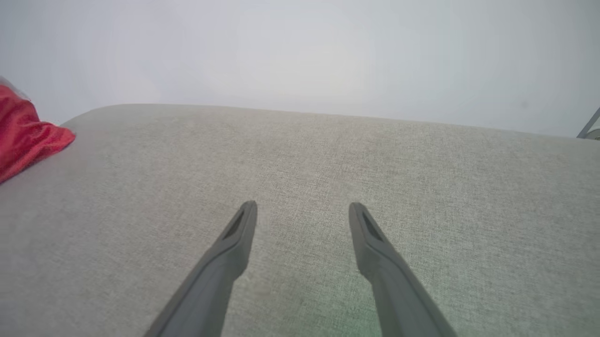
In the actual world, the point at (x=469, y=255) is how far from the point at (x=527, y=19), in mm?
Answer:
Somewhere around 349 mm.
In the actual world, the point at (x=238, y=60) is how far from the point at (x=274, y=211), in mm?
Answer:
Somewhere around 401 mm.
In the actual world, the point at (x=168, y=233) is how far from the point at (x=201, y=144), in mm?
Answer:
Somewhere around 124 mm.
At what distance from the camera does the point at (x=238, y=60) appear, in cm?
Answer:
The camera is 47.6 cm from the point at (x=238, y=60).
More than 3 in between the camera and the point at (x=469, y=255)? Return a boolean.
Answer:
true
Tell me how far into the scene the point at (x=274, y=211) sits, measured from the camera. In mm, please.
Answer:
I'd say 188 mm.
